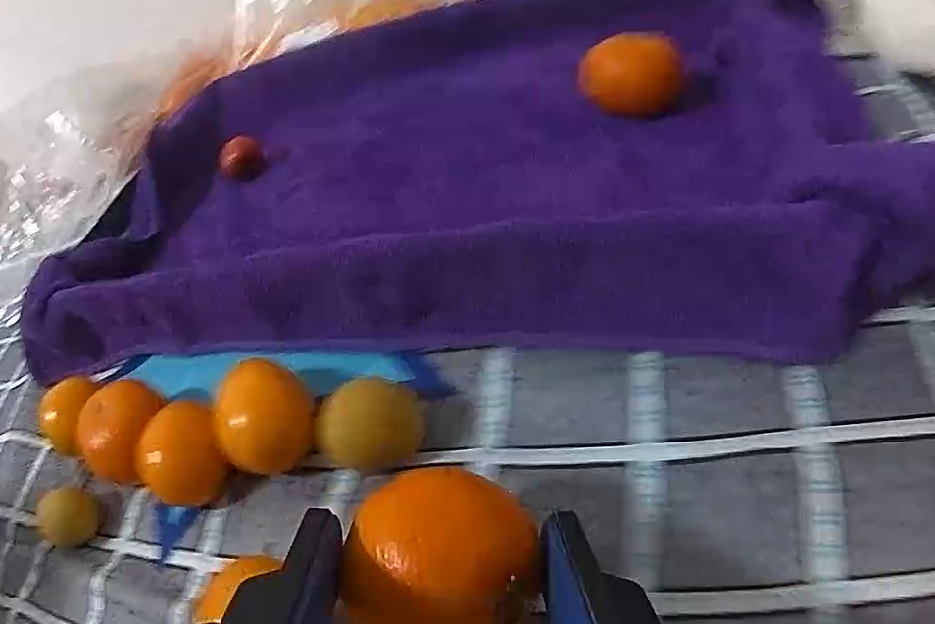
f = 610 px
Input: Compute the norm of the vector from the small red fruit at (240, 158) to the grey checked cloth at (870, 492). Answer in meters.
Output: 0.309 meters
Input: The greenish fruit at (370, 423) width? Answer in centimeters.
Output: 3.0 centimeters
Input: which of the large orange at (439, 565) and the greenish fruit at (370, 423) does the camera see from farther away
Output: the greenish fruit
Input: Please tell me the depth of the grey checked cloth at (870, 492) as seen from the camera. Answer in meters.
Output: 0.111 meters
